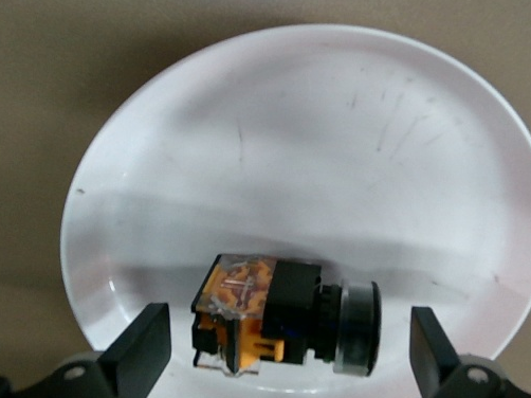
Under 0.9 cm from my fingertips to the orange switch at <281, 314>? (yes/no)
No.

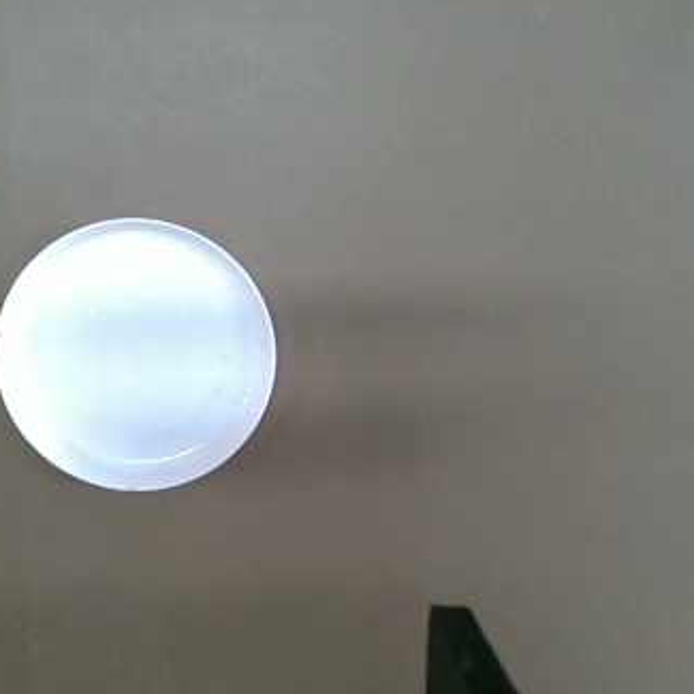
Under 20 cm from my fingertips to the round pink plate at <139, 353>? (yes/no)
No.

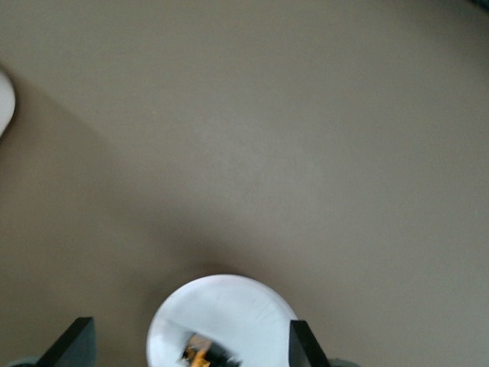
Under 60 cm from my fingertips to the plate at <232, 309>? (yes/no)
Yes.

